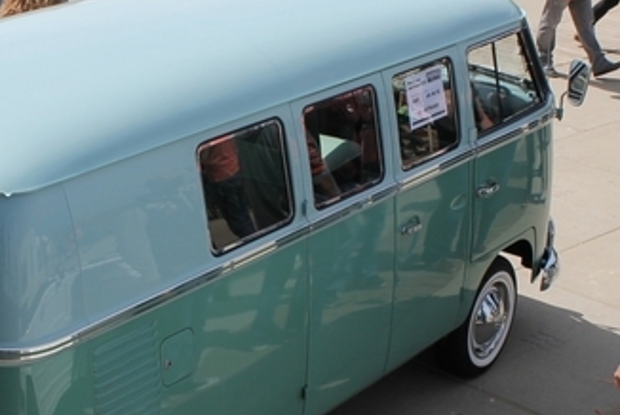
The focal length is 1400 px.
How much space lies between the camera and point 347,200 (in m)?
5.82

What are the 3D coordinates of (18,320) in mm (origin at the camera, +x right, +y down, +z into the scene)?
(-931, 361, 4408)

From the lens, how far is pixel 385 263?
611 cm

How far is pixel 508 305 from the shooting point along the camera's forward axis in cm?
745

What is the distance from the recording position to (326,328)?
581 centimetres

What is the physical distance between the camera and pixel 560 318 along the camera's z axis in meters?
8.05

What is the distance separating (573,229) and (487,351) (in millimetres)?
2187

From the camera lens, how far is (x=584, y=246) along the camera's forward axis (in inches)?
357

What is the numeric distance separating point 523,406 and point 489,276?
67 centimetres

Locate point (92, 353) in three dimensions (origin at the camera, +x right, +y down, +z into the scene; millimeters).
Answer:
(-727, 486, 4629)

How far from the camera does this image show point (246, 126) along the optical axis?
5.29 metres

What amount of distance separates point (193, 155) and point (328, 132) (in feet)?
2.87

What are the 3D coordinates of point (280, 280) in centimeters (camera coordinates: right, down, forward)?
(-12, 29, 545)

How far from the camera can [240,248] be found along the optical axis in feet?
17.2

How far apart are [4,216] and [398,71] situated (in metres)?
2.28

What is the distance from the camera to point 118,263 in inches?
186

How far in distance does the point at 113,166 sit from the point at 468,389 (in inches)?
121
